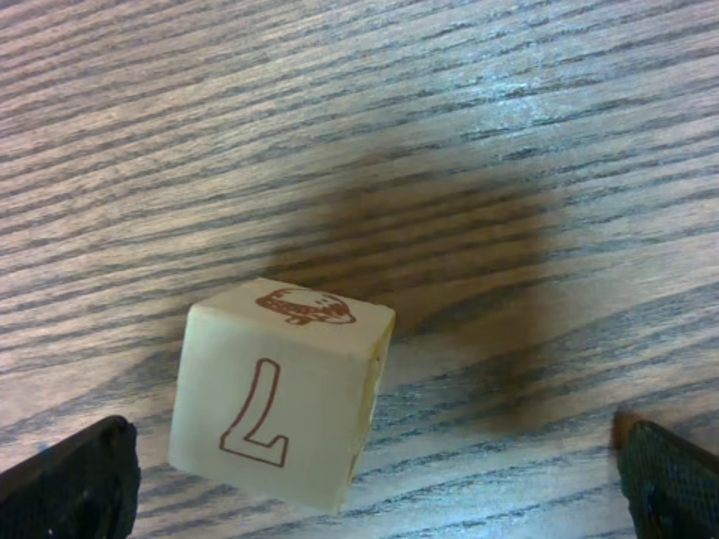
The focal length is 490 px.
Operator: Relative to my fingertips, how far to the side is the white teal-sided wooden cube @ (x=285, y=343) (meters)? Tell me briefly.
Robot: 0.016 m to the left, roughly.
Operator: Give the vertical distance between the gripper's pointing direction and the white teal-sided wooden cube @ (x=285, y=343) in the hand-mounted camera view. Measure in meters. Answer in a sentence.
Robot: Shift 0.029 m up to line up.
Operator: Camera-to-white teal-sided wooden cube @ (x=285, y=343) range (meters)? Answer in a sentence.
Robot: Its depth is about 0.076 m.
